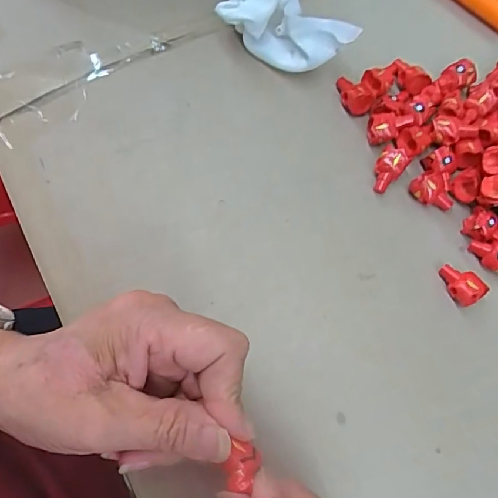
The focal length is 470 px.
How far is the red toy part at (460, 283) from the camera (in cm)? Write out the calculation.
Opposite edges: (444, 264), (476, 303)
True span ≈ 2.8 cm
Apparent span = √((476 − 444)² + (303 − 264)²) = 50 px
Depth = focal length × true span / apparent span = 470 × 2.8 / 50 = 26.3 cm
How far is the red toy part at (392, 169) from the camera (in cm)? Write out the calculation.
Opposite edges: (404, 149), (374, 191)
True span ≈ 3.1 cm
Apparent span = √((404 − 374)² + (191 − 149)²) = 52 px
Depth = focal length × true span / apparent span = 470 × 3.1 / 52 = 28.0 cm
